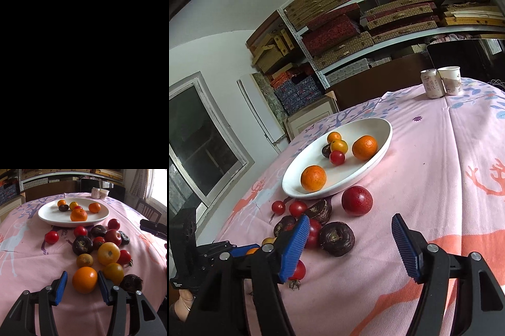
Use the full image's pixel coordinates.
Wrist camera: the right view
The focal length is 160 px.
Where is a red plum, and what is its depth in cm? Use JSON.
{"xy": [357, 201], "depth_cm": 18.8}
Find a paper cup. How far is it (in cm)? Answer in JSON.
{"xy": [450, 80], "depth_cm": 33.0}
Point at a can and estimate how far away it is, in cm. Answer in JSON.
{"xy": [430, 84], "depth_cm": 37.6}
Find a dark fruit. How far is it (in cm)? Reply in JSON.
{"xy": [337, 238], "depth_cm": 16.7}
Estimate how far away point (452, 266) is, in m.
0.061
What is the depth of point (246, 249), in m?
0.208
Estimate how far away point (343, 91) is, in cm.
123.2
